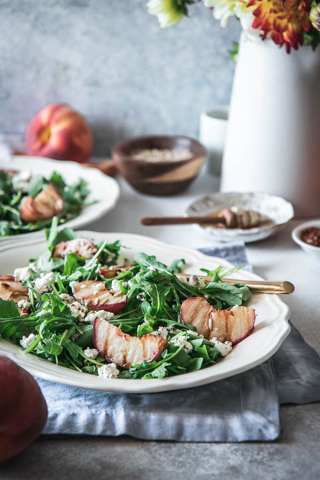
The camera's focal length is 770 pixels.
how far is it the grilled peach slice at [218, 319] to the whole peach at [59, 134]
Use a full sentence. Answer: The vector from the grilled peach slice at [218, 319] to the whole peach at [59, 134] has a length of 41.9 cm.
please estimate depth for the small white dish at [247, 202]
Use a full sentence. Answer: The distance from the camera to the small white dish at [247, 202] is 81.8 cm.
How far away from the viewer does the grilled peach slice at [218, 319] sit? Use a full sentence. Answer: Relative to the camera, the grilled peach slice at [218, 319] sits at a depth of 60.8 cm.
the depth at the wooden bowl? Use a full sentence. Answer: The distance from the camera to the wooden bowl is 85.5 cm.
Along the viewing direction, how far away is the gold serving spoon? Use a full sentence. Answer: Relative to the camera, the gold serving spoon sits at a depth of 64.5 cm.
Report the depth value at the whole peach at [59, 134]. Use a full sentence. Answer: From the viewpoint of this photo, the whole peach at [59, 134] is 94.0 cm away.
Tell me the distance from the camera to the white mug. Use a full sentence. Answer: The distance from the camera to the white mug is 91.9 cm.
Who is nearer to the camera, pixel [212, 221] or pixel [193, 103]? Use a full sentence. Answer: In the comparison between pixel [212, 221] and pixel [193, 103], the closer to the camera is pixel [212, 221].
